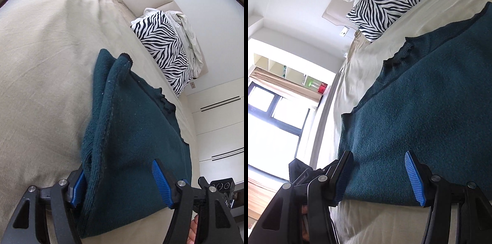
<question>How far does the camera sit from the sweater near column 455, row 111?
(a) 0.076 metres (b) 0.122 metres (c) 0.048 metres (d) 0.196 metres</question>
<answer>b</answer>
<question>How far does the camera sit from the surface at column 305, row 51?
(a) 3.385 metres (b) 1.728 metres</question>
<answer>b</answer>
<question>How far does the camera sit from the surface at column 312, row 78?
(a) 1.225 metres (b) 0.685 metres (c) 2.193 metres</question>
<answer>c</answer>
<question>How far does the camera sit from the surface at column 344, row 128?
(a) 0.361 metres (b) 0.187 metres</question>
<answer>a</answer>
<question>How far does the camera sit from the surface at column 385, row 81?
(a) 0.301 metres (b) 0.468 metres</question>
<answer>a</answer>
